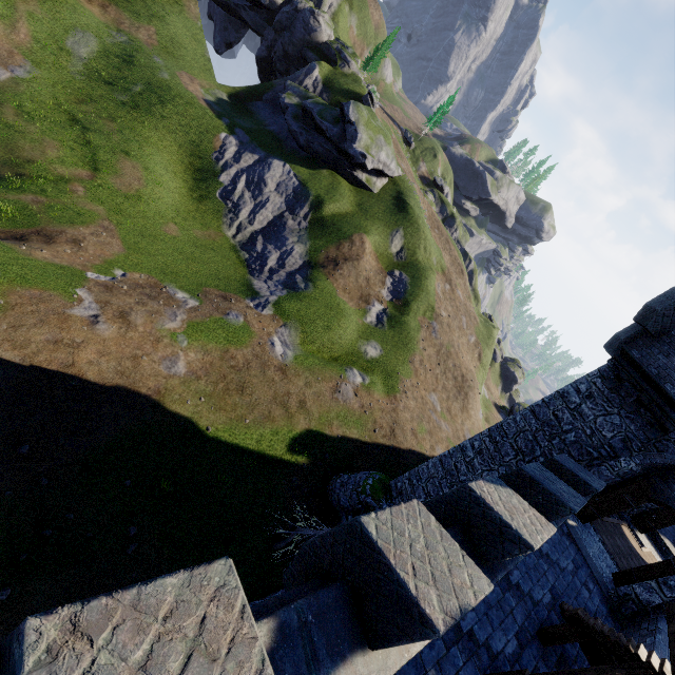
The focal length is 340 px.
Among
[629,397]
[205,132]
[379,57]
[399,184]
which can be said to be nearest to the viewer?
[629,397]

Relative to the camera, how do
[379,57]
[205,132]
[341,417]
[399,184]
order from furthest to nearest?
[379,57]
[399,184]
[205,132]
[341,417]

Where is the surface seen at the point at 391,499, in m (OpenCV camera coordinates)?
(2.88, 8.58, 17.89)

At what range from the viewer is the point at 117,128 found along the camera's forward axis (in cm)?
3231

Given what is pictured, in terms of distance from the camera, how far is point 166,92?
119 feet

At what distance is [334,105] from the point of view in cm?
4850

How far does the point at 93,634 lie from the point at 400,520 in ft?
10.8

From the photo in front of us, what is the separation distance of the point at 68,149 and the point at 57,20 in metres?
15.9

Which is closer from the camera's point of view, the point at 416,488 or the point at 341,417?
the point at 416,488

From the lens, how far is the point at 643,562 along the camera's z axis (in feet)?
46.6

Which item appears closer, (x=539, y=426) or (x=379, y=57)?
(x=539, y=426)

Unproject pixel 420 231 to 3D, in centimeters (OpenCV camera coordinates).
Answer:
(1116, -1429, 4550)

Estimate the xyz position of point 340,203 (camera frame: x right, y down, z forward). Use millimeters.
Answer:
(322, -16411, 41188)

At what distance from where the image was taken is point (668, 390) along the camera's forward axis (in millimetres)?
10766

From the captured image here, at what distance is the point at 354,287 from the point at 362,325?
5.33 meters

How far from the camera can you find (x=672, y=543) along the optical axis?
57.2 feet

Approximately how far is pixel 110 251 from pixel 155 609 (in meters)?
27.8

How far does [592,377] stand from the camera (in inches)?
512

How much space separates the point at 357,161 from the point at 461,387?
2909cm

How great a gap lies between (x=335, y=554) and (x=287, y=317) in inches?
994

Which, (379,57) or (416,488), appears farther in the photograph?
(379,57)

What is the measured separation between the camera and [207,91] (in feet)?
137

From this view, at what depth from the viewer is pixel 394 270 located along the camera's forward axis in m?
42.4
